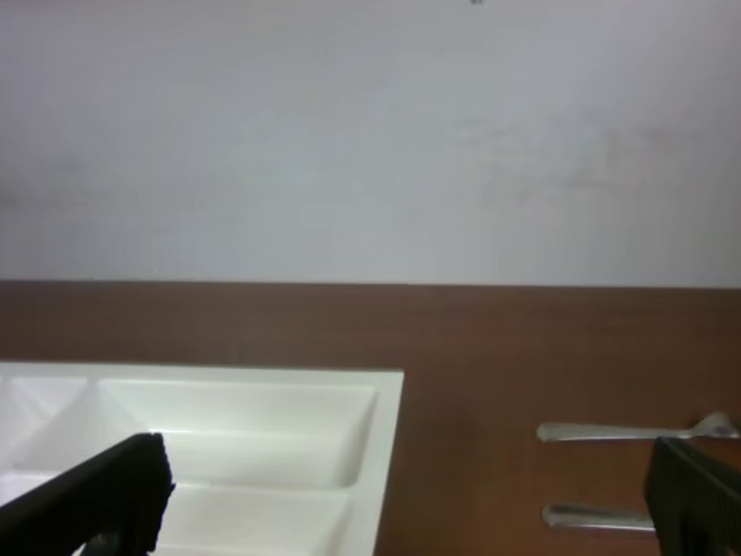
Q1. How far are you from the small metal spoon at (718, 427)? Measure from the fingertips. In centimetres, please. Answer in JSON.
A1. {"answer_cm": 39.5}

